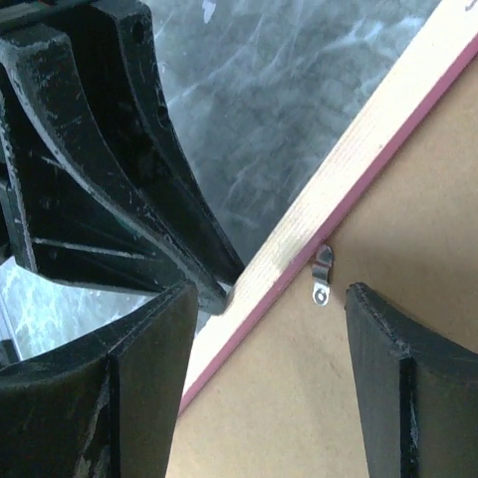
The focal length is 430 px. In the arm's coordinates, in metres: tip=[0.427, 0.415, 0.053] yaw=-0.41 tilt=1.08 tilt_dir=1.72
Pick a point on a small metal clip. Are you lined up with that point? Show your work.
Small metal clip: at (321, 279)
Where the gripper would land, going straight down: (319, 284)
Gap right in the picture ≈ 0.000 m
Gap up in the picture ≈ 0.002 m
Picture right, in the arm's axes = (cos(yaw), sin(yaw)) = (cos(-0.41), sin(-0.41)) = (0.917, -0.399)
Picture up, in the arm's axes = (-sin(yaw), cos(yaw)) = (0.399, 0.917)
Move = gap right × picture right + gap up × picture up = 0.000 × (0.917, -0.399) + 0.002 × (0.399, 0.917) = (0.001, 0.002) m
Goal = tip + move = (0.427, 0.415) + (0.001, 0.002) = (0.428, 0.417) m
Length of the move = √(0.001² + 0.002²) = 0.002 m
Lined up (within 0.02 m)? 0.002 < 0.02, so yes
